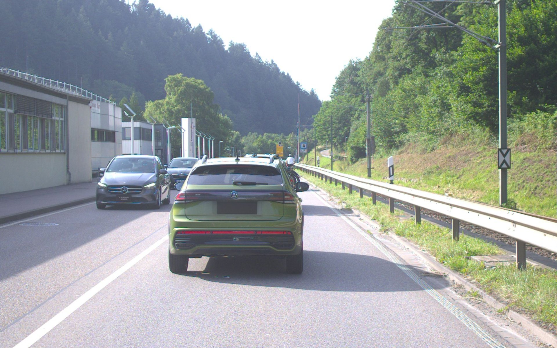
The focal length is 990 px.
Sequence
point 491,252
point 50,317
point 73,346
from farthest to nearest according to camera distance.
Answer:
point 491,252
point 50,317
point 73,346

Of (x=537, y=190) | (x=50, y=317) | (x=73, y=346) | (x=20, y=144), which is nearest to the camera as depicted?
(x=73, y=346)

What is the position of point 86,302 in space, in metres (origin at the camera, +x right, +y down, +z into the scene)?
(-1.96, 1.36, 10.24)

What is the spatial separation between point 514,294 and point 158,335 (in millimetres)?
3830

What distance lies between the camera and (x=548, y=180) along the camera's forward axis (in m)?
42.8

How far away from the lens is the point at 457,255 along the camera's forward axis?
13671mm

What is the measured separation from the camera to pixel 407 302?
1059 centimetres

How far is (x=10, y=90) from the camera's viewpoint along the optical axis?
34330 mm

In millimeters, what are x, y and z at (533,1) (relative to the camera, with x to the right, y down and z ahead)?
(17384, -11342, 67323)

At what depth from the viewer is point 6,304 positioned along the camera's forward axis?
10085 millimetres

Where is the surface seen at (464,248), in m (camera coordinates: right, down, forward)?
(2.69, 1.11, 14.23)

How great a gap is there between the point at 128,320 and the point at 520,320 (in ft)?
11.9

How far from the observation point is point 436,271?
532 inches

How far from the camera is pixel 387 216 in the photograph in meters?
22.7

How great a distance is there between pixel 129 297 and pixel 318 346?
3.24 m

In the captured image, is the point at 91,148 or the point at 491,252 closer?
the point at 491,252

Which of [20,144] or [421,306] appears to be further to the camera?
[20,144]

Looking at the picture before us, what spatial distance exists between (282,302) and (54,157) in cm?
3236

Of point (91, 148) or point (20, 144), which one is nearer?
point (20, 144)

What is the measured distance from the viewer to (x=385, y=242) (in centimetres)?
1775

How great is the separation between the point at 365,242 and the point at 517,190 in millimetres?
27441

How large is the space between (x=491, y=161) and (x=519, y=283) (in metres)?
46.6

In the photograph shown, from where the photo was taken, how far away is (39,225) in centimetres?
2159
